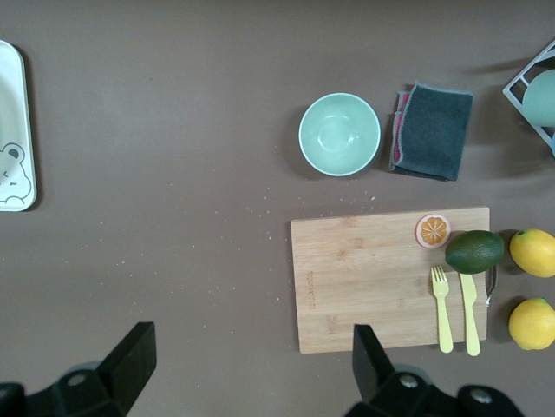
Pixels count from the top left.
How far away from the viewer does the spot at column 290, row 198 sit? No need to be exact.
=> ~562 millimeters
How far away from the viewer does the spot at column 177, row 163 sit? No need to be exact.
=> ~555 millimeters
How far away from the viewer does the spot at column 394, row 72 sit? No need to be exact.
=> ~530 millimeters
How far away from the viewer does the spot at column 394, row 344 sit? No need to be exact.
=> ~584 millimeters
